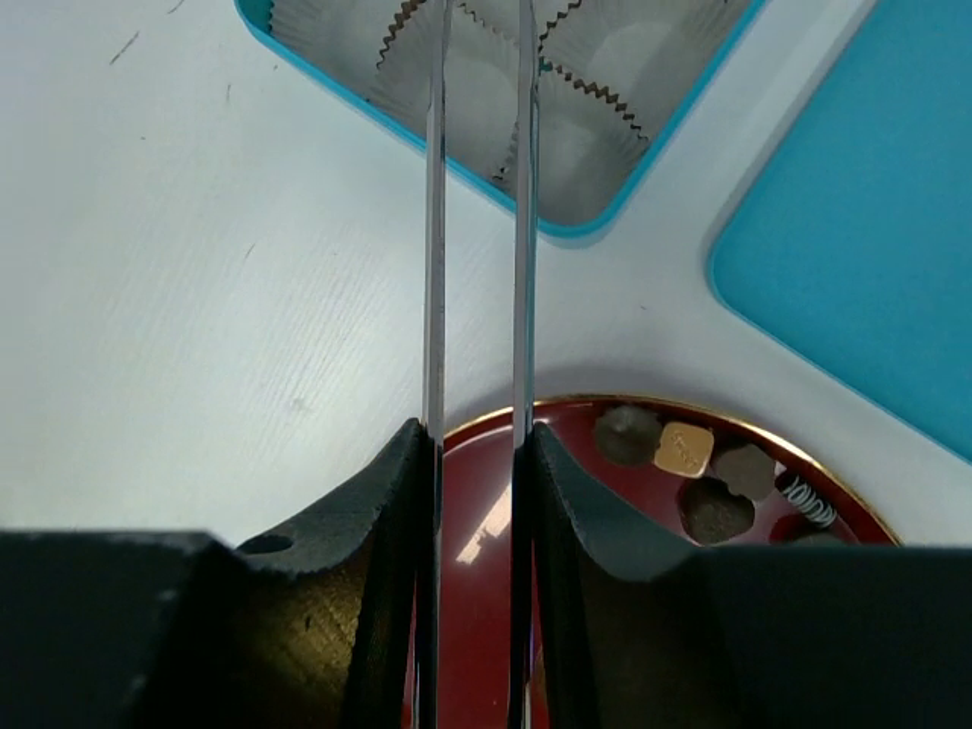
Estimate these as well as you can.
side offset from the jaws to the red plate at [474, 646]:
left 0.4 centimetres
